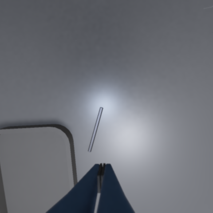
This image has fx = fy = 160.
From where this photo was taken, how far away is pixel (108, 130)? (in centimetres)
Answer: Approximately 23.2cm.
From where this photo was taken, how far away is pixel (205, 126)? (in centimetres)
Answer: Approximately 21.8cm.
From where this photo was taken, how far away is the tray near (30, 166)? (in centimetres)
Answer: Approximately 24.6cm.
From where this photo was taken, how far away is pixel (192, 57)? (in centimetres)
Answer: Approximately 20.9cm.
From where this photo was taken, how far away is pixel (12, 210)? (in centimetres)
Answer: Approximately 25.8cm.
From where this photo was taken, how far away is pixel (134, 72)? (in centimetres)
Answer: Approximately 21.8cm.
